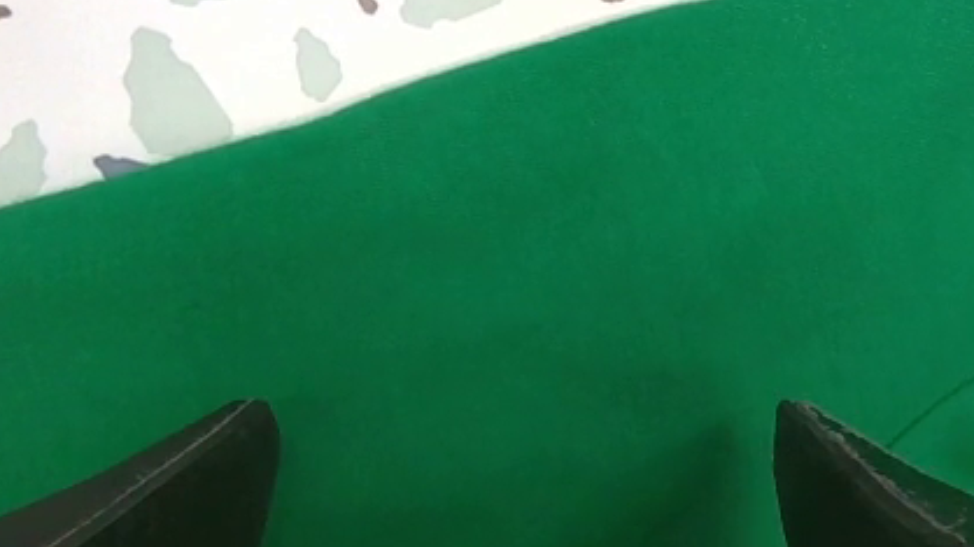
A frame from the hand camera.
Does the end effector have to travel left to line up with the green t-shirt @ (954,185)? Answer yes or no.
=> No
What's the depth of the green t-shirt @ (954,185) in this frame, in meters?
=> 0.20 m
